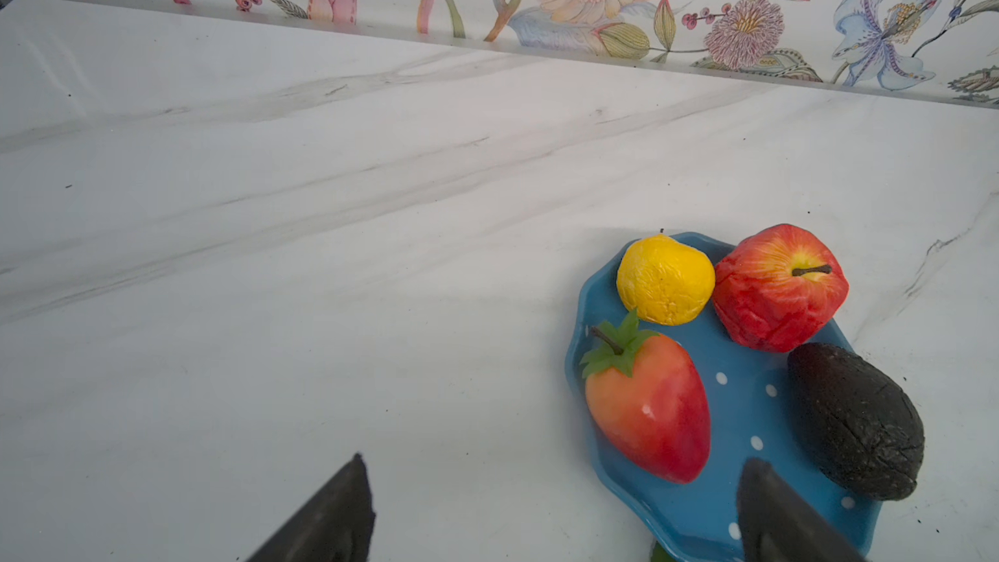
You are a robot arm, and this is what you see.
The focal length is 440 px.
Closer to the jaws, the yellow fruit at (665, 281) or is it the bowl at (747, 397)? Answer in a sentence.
The closer one is the yellow fruit.

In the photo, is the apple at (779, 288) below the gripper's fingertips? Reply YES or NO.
NO.

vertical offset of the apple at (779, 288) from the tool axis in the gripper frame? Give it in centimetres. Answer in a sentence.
Shift 4.5 cm down.

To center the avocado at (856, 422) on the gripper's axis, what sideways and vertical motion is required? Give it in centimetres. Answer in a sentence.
It's 15.0 cm right and 8.7 cm down.

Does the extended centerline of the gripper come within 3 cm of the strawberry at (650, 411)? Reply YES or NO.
NO

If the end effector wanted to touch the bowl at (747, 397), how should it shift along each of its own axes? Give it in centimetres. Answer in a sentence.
It's 11.8 cm right, 11.6 cm down and 13.7 cm forward.

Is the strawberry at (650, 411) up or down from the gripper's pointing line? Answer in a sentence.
Move down.

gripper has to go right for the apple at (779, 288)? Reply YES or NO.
YES

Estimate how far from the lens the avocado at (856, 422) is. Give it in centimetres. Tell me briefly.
21.8 cm from the camera.

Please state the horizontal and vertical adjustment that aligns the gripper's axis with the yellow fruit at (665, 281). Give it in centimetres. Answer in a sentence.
Move 6.2 cm right and 4.5 cm down.

